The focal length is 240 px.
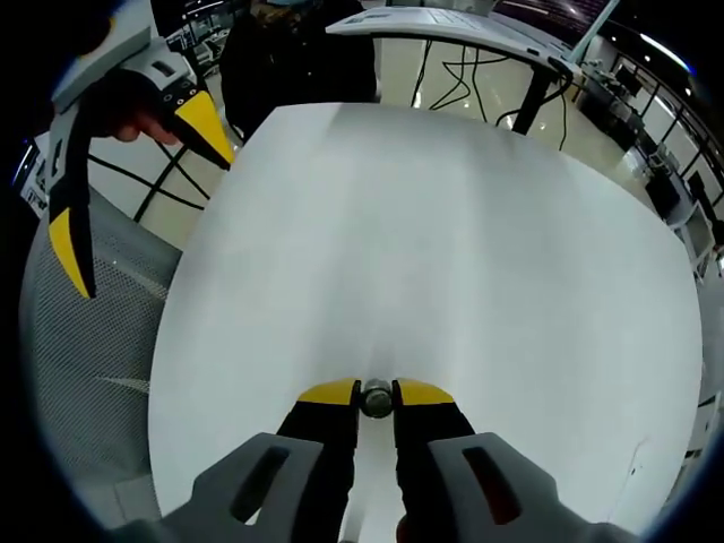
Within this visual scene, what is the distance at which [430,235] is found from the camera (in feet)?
0.62

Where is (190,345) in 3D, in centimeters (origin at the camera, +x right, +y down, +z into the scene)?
(-15.2, 5.8, 15.3)

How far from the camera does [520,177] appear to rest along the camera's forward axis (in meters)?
0.23

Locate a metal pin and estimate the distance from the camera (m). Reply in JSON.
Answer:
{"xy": [376, 398], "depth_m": 0.097}

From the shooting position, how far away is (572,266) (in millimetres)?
181

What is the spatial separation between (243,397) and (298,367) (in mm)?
51

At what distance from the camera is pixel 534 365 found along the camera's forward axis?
148 mm

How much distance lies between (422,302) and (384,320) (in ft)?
0.10

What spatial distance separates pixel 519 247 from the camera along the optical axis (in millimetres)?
188

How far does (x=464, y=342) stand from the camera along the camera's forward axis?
0.517 ft

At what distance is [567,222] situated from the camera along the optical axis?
202 millimetres

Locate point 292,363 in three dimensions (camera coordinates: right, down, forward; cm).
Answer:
(-5.5, 6.0, 15.2)

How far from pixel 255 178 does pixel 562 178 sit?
39.3 centimetres

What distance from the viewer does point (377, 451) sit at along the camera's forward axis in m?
0.13

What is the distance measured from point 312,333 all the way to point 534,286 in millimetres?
185

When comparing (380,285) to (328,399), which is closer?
(328,399)

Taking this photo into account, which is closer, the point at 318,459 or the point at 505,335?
the point at 318,459

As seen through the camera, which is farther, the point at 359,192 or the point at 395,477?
the point at 359,192
